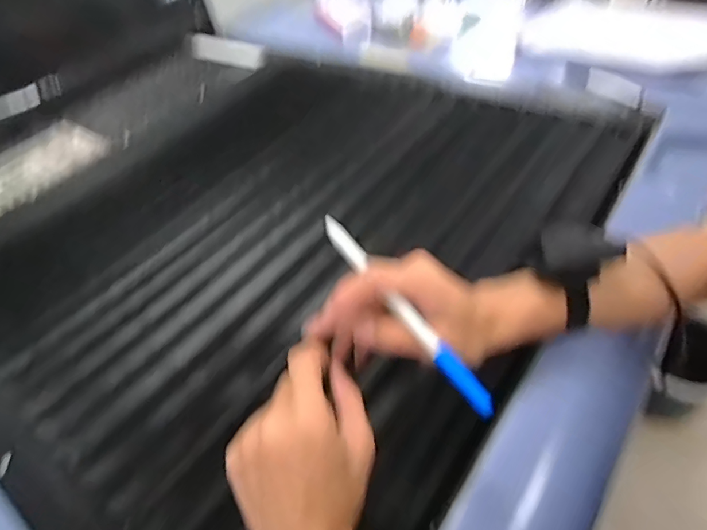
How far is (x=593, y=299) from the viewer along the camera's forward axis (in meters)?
0.38

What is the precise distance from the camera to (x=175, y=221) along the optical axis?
2.002ft

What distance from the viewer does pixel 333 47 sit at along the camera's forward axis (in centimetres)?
114.6

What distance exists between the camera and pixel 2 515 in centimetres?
36.9

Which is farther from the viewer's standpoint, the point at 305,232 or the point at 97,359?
the point at 305,232

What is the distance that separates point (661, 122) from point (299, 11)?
0.84 m

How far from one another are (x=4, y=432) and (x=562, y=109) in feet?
2.56

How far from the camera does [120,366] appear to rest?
472 mm

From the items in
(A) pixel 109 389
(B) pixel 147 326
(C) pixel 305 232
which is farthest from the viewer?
(C) pixel 305 232

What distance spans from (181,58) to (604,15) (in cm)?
85.9

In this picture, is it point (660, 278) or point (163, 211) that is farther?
point (163, 211)

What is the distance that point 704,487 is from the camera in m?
0.94

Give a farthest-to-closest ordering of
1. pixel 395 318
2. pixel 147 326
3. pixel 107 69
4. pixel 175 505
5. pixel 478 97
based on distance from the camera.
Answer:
pixel 107 69 > pixel 478 97 > pixel 147 326 > pixel 175 505 > pixel 395 318

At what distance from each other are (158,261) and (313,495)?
0.40m

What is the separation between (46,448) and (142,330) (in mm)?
139

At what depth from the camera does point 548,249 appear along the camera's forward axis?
14.39 inches

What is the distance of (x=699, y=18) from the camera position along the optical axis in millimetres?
772

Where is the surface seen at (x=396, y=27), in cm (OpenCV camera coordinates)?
(9.1, -50.0, 97.1)

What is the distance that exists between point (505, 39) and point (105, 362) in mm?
948

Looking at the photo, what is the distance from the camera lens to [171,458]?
0.40m

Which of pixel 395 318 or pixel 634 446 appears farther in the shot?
pixel 634 446

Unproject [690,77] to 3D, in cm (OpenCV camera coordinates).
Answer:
(46.8, -26.0, 64.0)

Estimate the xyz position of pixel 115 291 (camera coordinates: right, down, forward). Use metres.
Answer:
(-0.281, 0.031, 0.542)
